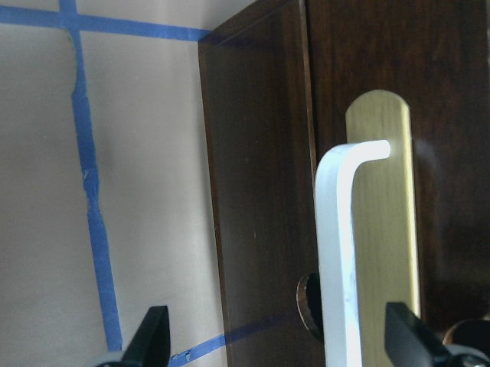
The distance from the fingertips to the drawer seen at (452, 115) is 108 millimeters.
